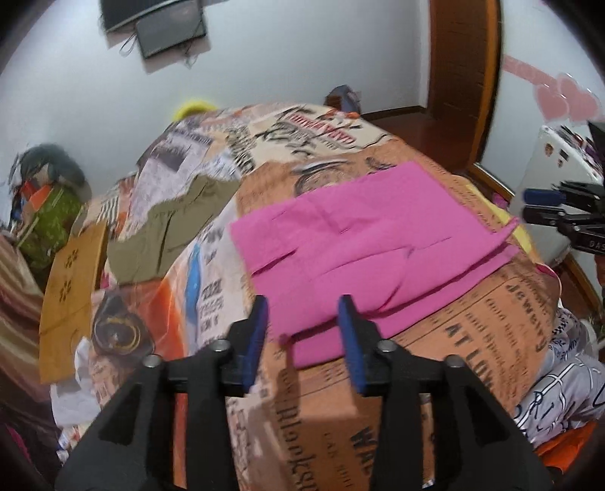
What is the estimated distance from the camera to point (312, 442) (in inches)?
4.33

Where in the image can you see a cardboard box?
[72,280]

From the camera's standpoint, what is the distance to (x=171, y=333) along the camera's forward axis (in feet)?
0.90

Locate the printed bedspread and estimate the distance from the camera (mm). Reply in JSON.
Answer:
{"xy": [454, 340], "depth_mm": 134}

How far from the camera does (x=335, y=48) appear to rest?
1.24 metres

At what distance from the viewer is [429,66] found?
1.50 m

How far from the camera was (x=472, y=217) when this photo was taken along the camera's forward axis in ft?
0.94

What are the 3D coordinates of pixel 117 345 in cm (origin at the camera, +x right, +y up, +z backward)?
(-28.6, -15.6, -24.3)

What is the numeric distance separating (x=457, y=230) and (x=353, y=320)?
25.1 centimetres

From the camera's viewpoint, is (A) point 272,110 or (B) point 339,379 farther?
(A) point 272,110

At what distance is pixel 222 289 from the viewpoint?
232 mm

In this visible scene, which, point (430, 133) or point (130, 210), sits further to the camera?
point (430, 133)

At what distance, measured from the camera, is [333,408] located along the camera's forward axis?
0.13 m

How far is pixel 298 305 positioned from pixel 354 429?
10.3cm

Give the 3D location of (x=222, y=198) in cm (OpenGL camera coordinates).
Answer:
(-16.3, 9.1, -44.2)

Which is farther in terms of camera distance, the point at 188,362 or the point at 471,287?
the point at 471,287

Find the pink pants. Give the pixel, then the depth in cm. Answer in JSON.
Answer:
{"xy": [363, 242], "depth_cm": 21.3}

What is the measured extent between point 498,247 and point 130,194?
3.590ft

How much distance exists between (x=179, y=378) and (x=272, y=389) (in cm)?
11.1

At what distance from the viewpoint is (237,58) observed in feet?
3.50
